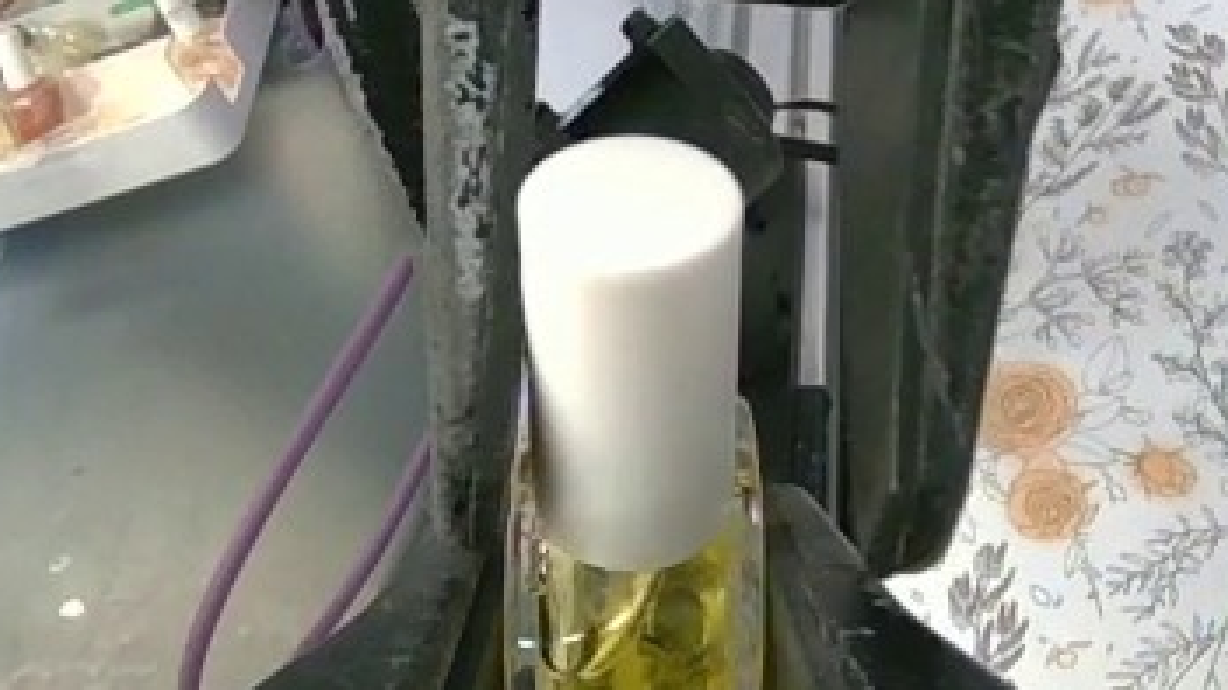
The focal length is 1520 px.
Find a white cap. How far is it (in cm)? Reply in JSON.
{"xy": [627, 201], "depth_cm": 10.2}
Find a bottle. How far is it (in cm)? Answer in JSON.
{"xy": [638, 562], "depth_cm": 11.6}
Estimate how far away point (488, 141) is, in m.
0.111
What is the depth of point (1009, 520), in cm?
51.4
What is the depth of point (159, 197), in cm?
80.4
